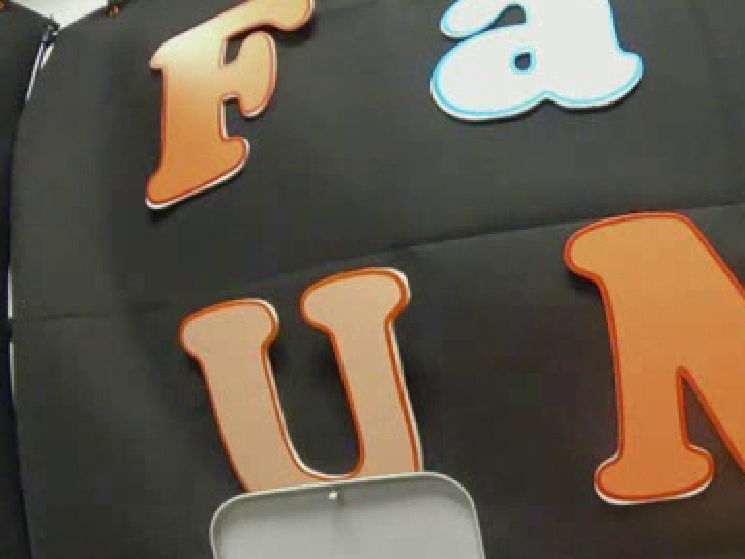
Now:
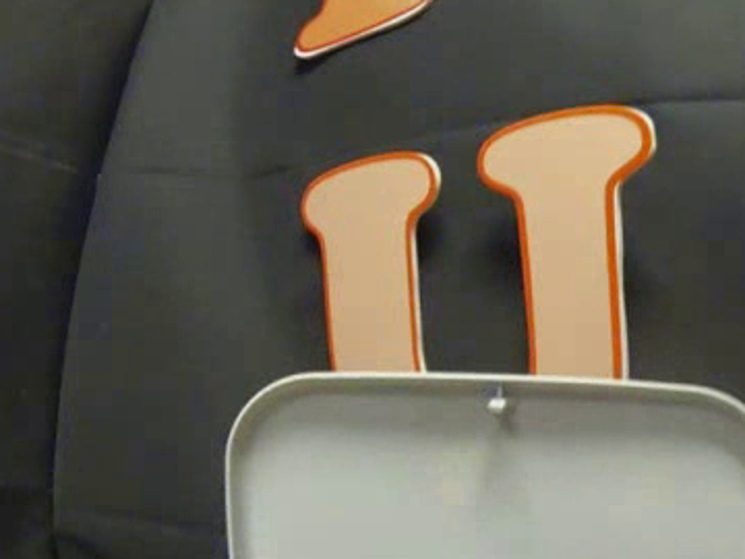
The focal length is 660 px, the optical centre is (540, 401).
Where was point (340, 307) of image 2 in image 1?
[224, 412]
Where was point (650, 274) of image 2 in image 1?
[427, 366]
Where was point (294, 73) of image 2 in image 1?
[150, 220]
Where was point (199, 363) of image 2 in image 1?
[129, 460]
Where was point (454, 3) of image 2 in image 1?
[261, 160]
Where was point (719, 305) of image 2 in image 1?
[474, 380]
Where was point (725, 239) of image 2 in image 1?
[467, 338]
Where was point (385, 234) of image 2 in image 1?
[246, 359]
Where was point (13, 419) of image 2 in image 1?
out of view
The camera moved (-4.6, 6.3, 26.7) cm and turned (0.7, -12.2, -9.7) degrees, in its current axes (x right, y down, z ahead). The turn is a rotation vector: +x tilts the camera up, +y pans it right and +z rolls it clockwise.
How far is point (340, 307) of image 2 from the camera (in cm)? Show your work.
In image 1: (224, 412)
Lens distortion: too large to triangulate
Depth ~ 56.8 cm
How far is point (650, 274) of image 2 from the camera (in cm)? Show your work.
In image 1: (427, 366)
Lens distortion: too large to triangulate
Depth ~ 46.7 cm
